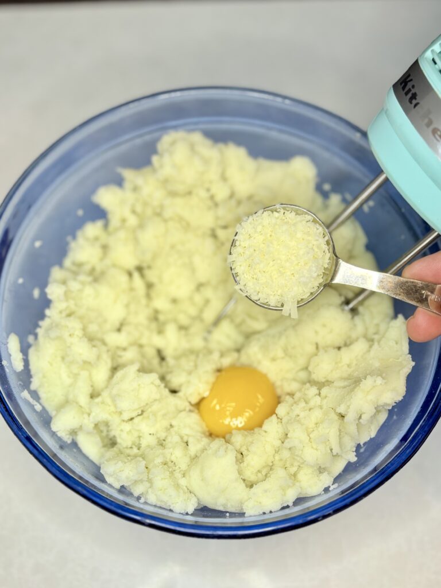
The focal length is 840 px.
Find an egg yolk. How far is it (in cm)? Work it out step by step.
Pixel: (238, 401)
Endpoints: (203, 420), (270, 382)
Size in the image = √((270 − 203)² + (420 − 382)²) = 77 px
Physical size ≈ 3.7 cm
Distance = focal length × physical size ÷ size in the image = 840 × 3.7 ÷ 77 = 40.4 cm
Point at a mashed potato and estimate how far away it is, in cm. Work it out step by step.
Pixel: (164, 349)
Endpoints: (96, 194), (322, 488)
Size in the image = √((322 − 96)² + (488 − 194)²) = 371 px
Physical size ≈ 18.1 cm
Distance = focal length × physical size ÷ size in the image = 840 × 18.1 ÷ 371 = 41.0 cm
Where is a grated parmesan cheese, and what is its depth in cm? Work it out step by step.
Pixel: (279, 258)
Endpoints: (281, 208), (283, 313)
Size in the image = √((283 − 281)² + (313 − 208)²) = 105 px
Physical size ≈ 4.7 cm
Distance = focal length × physical size ÷ size in the image = 840 × 4.7 ÷ 105 = 37.6 cm
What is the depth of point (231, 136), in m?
0.450
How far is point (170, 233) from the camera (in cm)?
42.9
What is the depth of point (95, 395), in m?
0.403
